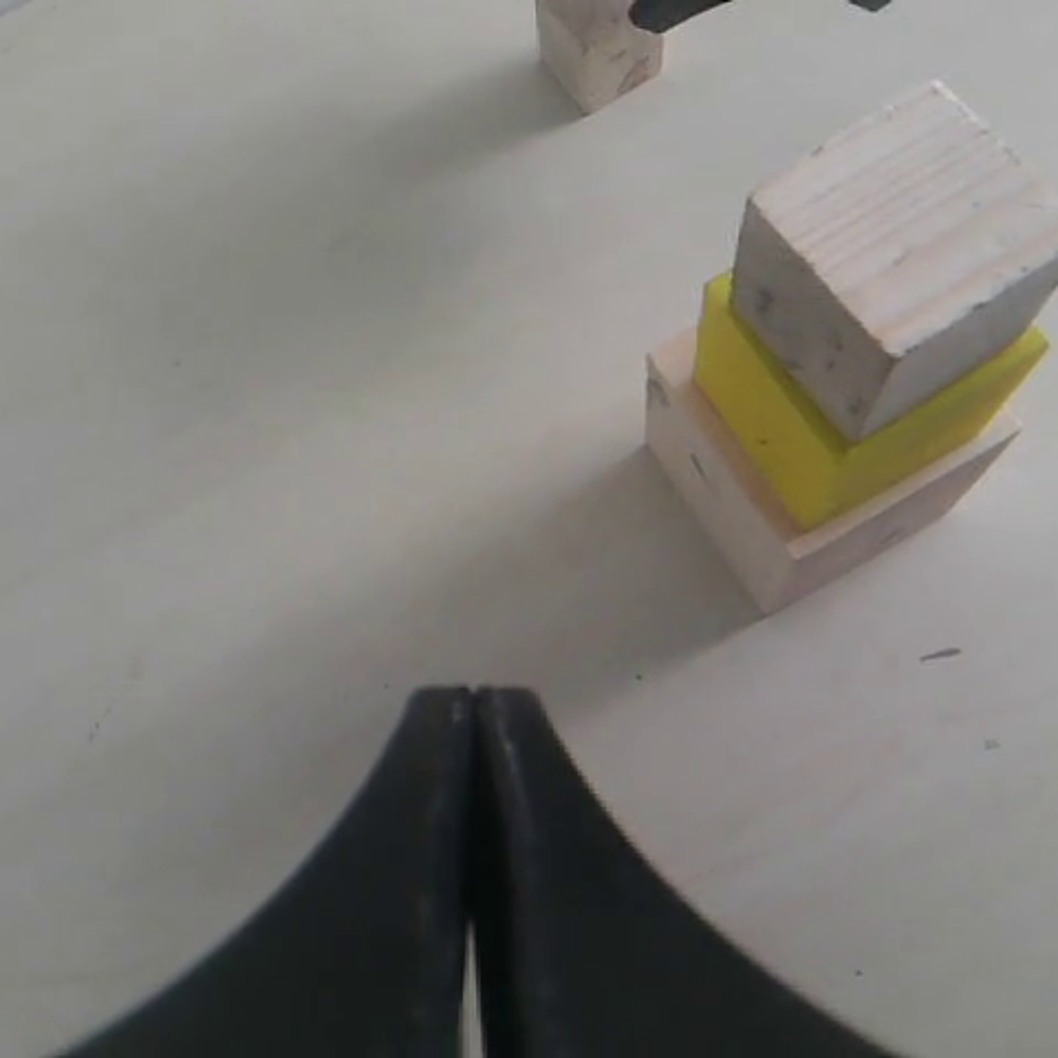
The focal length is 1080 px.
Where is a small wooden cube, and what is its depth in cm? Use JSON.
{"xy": [781, 563], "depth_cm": 33.5}
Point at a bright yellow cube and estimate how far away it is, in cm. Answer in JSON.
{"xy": [821, 472], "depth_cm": 27.9}
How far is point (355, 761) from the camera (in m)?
0.40
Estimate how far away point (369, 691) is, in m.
0.40
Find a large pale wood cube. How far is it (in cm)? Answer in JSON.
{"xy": [909, 247], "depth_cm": 22.7}
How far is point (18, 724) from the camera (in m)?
0.42
